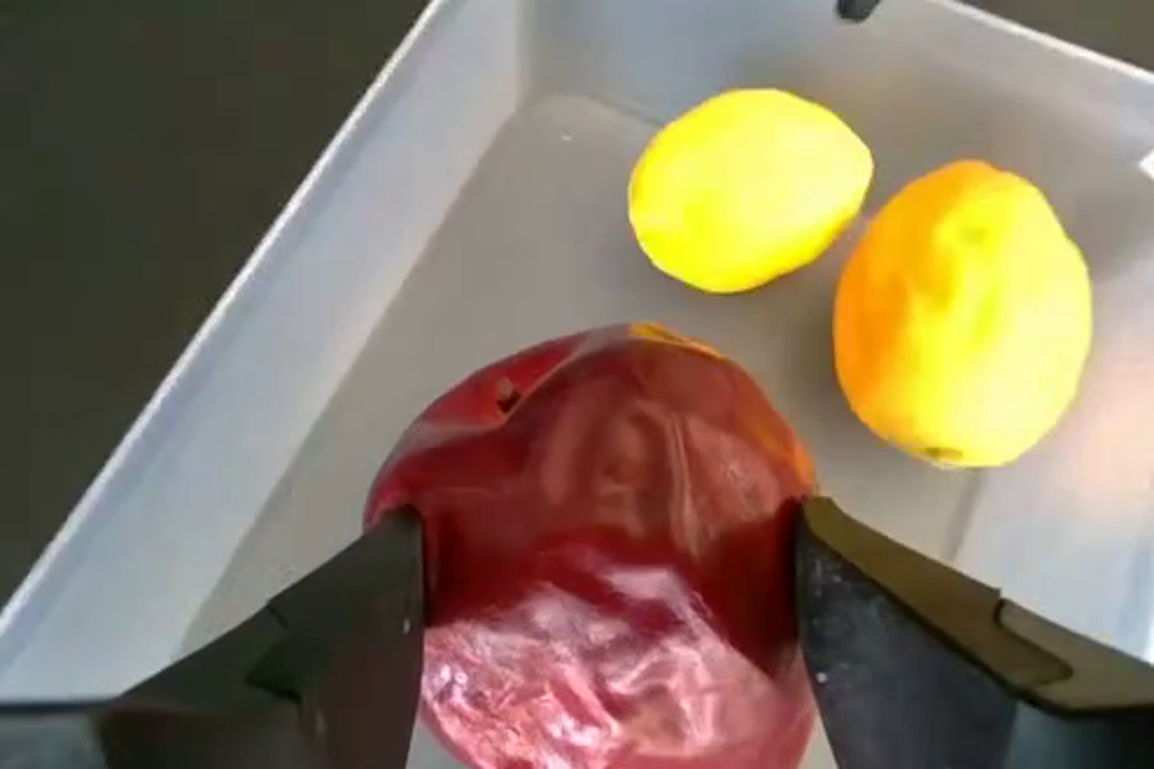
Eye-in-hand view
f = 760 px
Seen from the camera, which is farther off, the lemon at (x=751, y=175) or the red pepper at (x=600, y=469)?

The lemon.

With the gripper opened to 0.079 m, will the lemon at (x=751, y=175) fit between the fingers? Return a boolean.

True

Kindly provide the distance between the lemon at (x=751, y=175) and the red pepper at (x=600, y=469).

12.5 cm.

